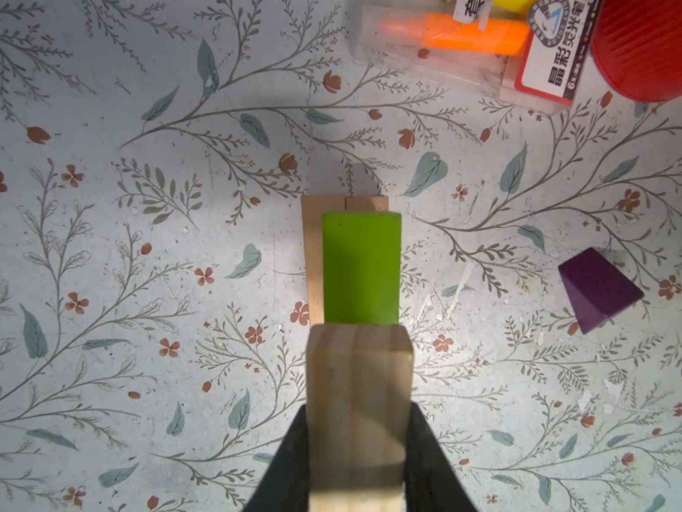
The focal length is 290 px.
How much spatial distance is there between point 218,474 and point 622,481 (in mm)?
339

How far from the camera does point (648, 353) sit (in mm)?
215

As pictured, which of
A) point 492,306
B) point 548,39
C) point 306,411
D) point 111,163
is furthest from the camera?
point 492,306

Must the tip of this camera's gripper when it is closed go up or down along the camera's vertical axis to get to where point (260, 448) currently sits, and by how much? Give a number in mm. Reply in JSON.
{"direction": "down", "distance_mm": 84}

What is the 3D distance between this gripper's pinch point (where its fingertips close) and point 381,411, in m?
0.02

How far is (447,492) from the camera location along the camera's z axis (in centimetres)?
6.0

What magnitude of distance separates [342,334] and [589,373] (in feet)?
0.81

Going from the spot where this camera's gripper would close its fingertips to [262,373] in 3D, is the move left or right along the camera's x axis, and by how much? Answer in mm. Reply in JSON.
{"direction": "left", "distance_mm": 60}

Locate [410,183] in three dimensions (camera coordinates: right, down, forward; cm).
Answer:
(4.6, -4.4, 18.9)

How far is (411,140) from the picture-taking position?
0.18m

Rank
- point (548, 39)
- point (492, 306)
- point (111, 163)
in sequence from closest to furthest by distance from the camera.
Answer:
point (548, 39), point (111, 163), point (492, 306)

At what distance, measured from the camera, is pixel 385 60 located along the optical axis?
175 millimetres

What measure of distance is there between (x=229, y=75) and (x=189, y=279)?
12.1 cm

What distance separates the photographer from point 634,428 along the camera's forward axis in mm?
227

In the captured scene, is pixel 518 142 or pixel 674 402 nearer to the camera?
pixel 518 142

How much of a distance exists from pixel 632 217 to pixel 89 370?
15.52 inches

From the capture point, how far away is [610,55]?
168mm

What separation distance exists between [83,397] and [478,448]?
295 millimetres

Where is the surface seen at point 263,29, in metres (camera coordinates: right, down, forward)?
(-0.045, -0.124, 0.171)

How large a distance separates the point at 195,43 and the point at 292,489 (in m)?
0.21

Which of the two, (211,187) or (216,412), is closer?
(211,187)

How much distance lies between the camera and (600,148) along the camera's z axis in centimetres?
18.7

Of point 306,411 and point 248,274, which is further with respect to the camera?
point 248,274

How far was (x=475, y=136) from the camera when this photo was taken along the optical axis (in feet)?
0.60

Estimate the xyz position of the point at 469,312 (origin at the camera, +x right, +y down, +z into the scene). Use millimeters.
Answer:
(94, 39, 206)

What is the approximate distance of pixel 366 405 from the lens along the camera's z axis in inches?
3.10

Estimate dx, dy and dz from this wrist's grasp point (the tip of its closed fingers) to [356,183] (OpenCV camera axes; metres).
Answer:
(0.006, -0.095, 0.094)
